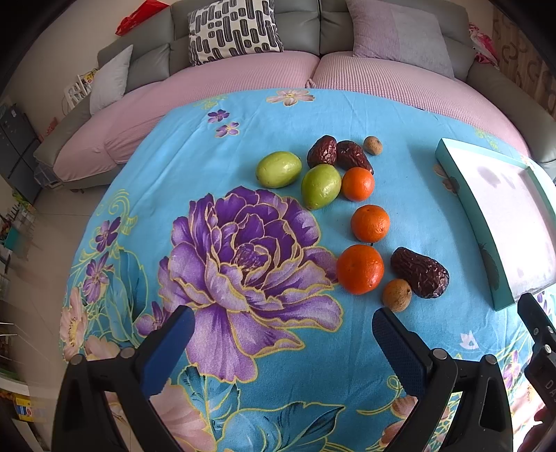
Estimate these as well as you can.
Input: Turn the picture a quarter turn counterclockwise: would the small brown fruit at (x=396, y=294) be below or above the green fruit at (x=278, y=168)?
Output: above
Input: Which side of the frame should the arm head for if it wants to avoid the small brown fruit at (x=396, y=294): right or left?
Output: left
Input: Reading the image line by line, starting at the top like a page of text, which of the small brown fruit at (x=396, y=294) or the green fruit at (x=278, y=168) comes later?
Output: the small brown fruit
